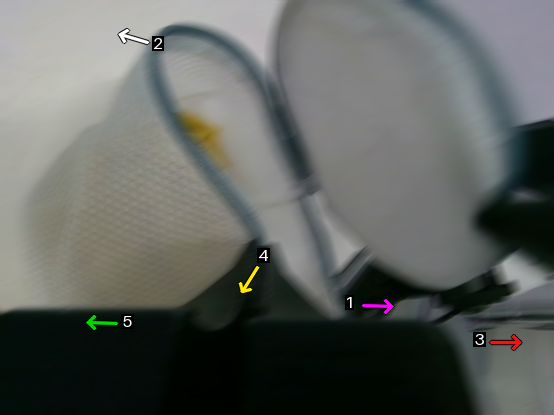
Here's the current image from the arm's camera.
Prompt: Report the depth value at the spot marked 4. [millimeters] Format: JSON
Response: {"estimate_mm": 92}

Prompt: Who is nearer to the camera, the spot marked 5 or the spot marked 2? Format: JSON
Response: {"estimate": "spot marked 5"}

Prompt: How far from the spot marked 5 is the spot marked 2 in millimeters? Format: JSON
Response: {"estimate_mm": 334}

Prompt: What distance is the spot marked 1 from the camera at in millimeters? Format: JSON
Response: {"estimate_mm": 469}

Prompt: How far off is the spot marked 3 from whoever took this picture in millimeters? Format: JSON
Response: {"estimate_mm": 639}

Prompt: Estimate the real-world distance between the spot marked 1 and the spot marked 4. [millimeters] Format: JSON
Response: {"estimate_mm": 429}

